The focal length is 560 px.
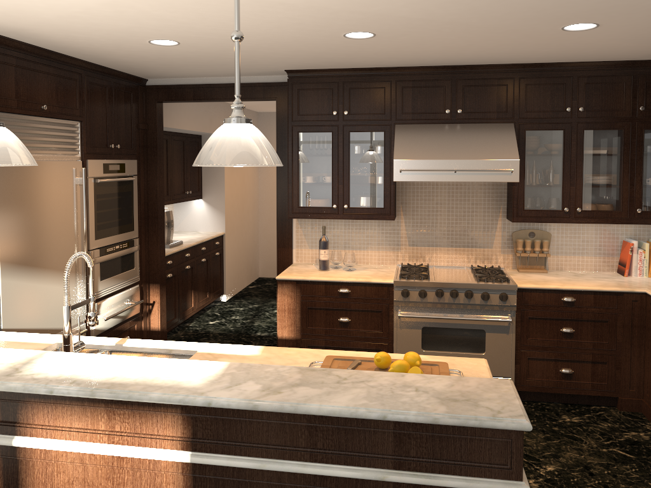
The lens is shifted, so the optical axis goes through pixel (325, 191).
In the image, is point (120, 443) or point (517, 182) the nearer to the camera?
point (120, 443)

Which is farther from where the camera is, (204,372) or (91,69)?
(91,69)

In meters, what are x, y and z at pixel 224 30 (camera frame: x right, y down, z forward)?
(-0.59, -0.94, 3.29)

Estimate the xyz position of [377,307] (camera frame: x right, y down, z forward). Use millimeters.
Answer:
(410, 908, 4384)

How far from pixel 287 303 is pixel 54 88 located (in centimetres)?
235

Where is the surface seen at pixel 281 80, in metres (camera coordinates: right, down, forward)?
(-0.40, -0.99, 5.04)

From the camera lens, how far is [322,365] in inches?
96.8

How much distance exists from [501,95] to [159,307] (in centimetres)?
363

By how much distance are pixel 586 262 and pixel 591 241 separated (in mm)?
181

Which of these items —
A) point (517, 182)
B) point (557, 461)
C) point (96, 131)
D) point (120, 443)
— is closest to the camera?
point (120, 443)

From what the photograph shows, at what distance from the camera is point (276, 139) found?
5069 millimetres

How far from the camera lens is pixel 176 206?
7.37 metres

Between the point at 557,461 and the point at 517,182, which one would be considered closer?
the point at 557,461

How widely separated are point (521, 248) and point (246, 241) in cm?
450

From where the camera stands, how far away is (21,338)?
115 inches

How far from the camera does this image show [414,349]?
433 centimetres

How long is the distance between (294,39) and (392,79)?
1.29m

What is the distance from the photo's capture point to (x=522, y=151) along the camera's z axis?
4.44 m

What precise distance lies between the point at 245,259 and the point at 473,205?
4.20m

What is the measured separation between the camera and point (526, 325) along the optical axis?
4.21m

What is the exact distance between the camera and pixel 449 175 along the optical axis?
425 centimetres

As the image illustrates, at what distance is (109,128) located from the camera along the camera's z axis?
4.63 m

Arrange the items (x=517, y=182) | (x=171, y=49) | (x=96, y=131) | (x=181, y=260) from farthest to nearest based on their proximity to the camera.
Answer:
(x=181, y=260)
(x=96, y=131)
(x=517, y=182)
(x=171, y=49)
